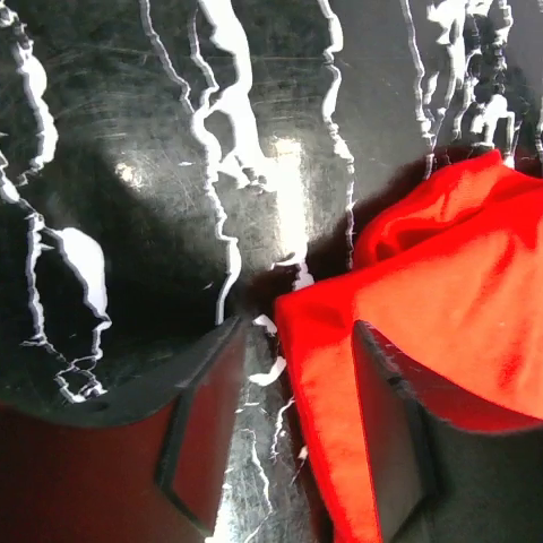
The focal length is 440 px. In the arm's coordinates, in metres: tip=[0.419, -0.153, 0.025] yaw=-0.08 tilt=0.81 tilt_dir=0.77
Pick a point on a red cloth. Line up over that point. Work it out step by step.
Red cloth: at (501, 274)
Spot straight below the gripper: (293, 331)
Gap right in the image ~ 0.091 m
Gap up in the image ~ 0.010 m
Image right, in the arm's axes = (cos(yaw), sin(yaw)) = (cos(-0.08), sin(-0.08)) = (0.997, -0.080)
Image up, in the arm's axes = (-sin(yaw), cos(yaw)) = (0.080, 0.997)
Move = gap right * image right + gap up * image up = 0.091 * (0.997, -0.080) + 0.010 * (0.080, 0.997) = (0.092, 0.003) m
New position = tip + move = (0.419, -0.153) + (0.092, 0.003) = (0.511, -0.150) m
Length of the move = sqrt(0.092**2 + 0.003**2) = 0.092 m
Lined up before moving (within 0.02 m)? 0.092 >= 0.02, so no
